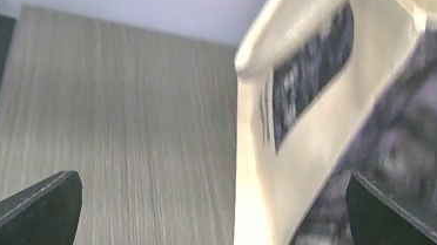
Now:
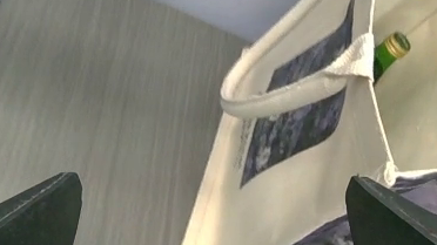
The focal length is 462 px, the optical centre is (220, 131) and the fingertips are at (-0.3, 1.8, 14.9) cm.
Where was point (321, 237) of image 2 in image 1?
[368, 160]
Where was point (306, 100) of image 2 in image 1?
[320, 20]
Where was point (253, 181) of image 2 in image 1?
[287, 139]
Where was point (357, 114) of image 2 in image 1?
[371, 5]
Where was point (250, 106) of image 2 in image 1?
[271, 51]
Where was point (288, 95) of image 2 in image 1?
[303, 22]
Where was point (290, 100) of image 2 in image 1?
[306, 25]
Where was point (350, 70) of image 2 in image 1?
out of view
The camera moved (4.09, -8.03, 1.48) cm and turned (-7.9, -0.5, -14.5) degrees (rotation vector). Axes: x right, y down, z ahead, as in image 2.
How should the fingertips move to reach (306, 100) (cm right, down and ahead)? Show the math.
Match in image 1: (320, 20)
Lens distortion: small
Corrected for the turn = (320, 20) rotated by (7.9, 0.5, 14.5) degrees = (362, -19)
Shift in y = -19 − 100 = -119 px
Pixels from centre = -19 − 131 = -150 px
Depth = (focal length × move down − pixels from centre × move ahead) ÷ shift = (462 × (-8.03) − (-150) × 1.48) ÷ (-119) = (-3709.86 − (-222)) ÷ (-119) = -3487.86 ÷ (-119) = 29.3 cm
Right of the camera = (x − centre x) × depth ÷ focal length = (306 − 220) × 29.3 ÷ 462 = 5.5 cm
Down from the camera = (y − centre y) × depth ÷ focal length = (100 − 131) × 29.3 ÷ 462 = -2.0 cm
Offset = (right, down, depth) − fingertips = (5.5, -2.0, 29.3) − (-0.3, 1.8, 14.9) = (5.8, -3.8, 14.4) cm
Between the fingers? no
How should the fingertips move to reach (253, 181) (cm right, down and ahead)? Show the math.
Match in image 1: (287, 139)
Lens distortion: small
Corrected for the turn = (287, 139) rotated by (7.9, 0.5, 14.5) degrees = (295, 93)
Shift in y = 93 − 181 = -88 px
Pixels from centre = 93 − 131 = -38 px
Depth = (focal length × move down − pixels from centre × move ahead) ÷ shift = (462 × (-8.03) − (-38) × 1.48) ÷ (-88) = (-3709.86 − (-56.24)) ÷ (-88) = -3653.62 ÷ (-88) = 41.5 cm
Right of the camera = (x − centre x) × depth ÷ focal length = (253 − 220) × 41.5 ÷ 462 = 3.0 cm
Down from the camera = (y − centre y) × depth ÷ focal length = (181 − 131) × 41.5 ÷ 462 = 4.5 cm
Offset = (right, down, depth) − fingertips = (3.0, 4.5, 41.5) − (-0.3, 1.8, 14.9) = (3.3, 2.7, 26.6) cm
Between the fingers? no
